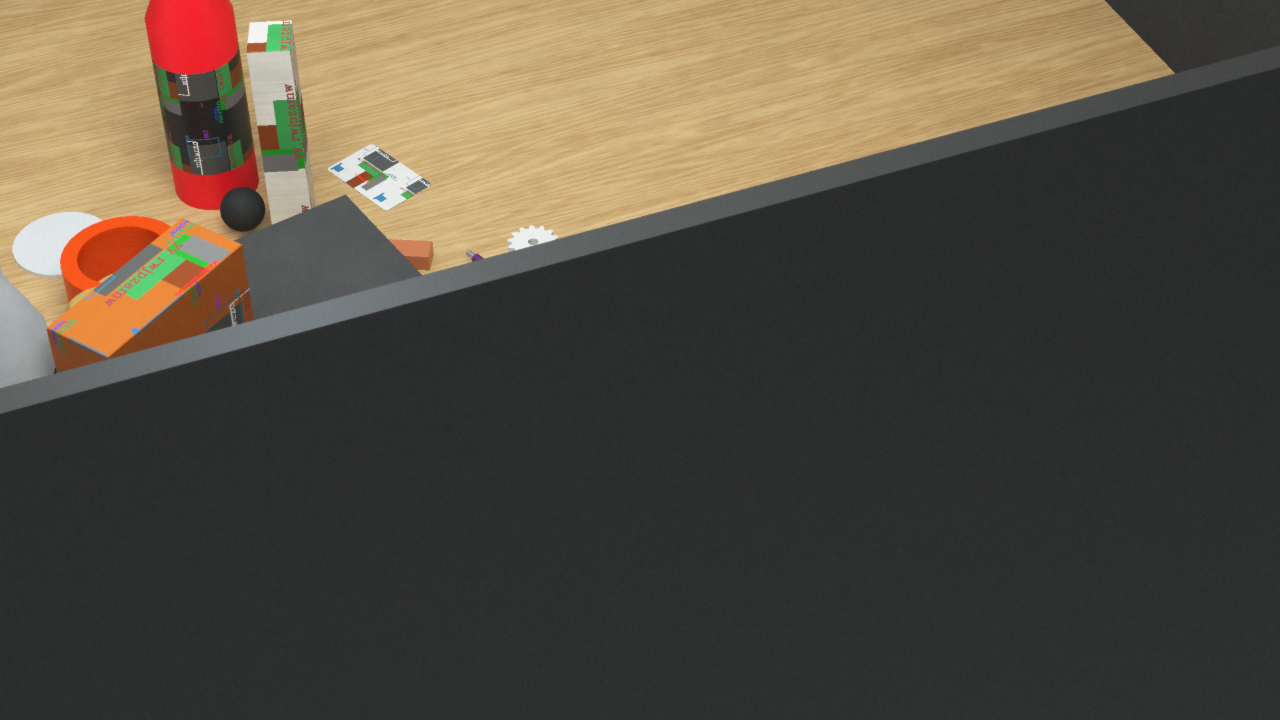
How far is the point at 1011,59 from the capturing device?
237.7 cm

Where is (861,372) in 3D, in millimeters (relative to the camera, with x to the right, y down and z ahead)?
(141, 8, 1576)

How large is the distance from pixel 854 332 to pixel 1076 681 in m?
0.483

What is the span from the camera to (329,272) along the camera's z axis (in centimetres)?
202.1

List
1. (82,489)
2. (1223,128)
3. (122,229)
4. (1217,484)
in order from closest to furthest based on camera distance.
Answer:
(82,489) → (1223,128) → (1217,484) → (122,229)

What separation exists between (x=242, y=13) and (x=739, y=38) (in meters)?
0.494

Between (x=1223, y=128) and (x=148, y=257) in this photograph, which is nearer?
(x=1223, y=128)

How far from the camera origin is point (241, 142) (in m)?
2.194

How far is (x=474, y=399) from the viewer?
4.786 ft

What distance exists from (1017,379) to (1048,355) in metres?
0.026

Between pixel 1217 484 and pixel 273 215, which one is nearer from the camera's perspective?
pixel 1217 484

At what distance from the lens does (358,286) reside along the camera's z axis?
6.586ft

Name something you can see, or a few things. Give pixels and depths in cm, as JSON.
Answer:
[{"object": "card", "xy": [379, 177], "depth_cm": 225.4}]

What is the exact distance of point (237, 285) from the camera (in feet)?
6.143

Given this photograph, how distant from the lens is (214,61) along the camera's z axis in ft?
6.961

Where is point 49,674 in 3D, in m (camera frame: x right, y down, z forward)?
(-0.351, 0.187, 1.468)

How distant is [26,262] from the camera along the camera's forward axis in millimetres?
2167

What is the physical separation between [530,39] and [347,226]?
1.393ft
